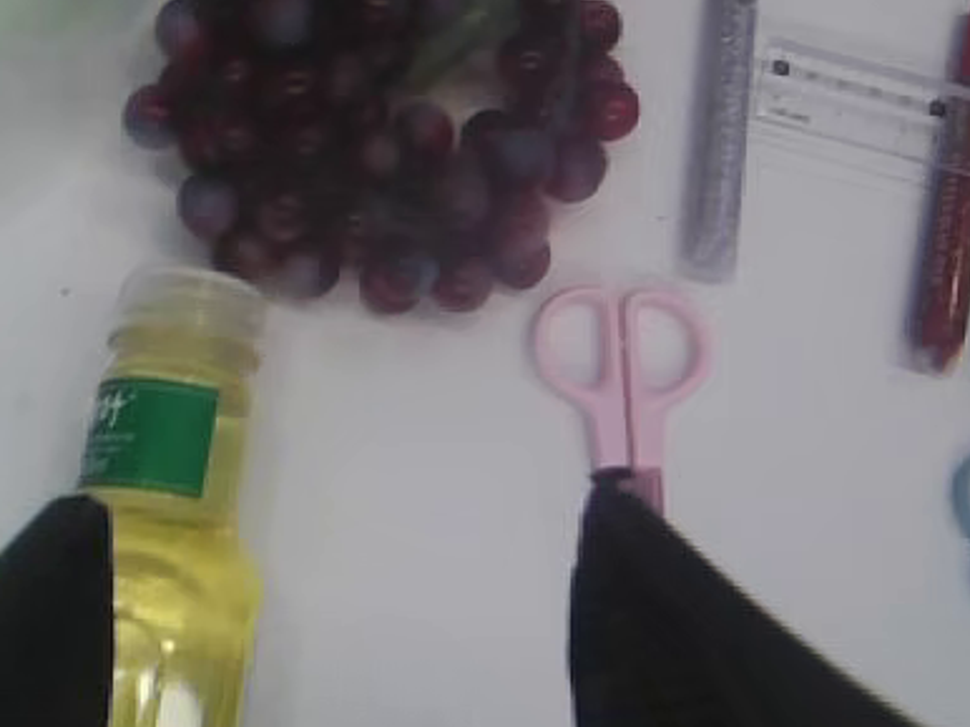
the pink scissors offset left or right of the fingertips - right: 85 mm
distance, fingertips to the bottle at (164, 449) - 182 mm
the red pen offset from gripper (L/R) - right: 181 mm
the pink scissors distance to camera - 361 mm
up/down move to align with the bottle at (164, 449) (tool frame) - down: 77 mm
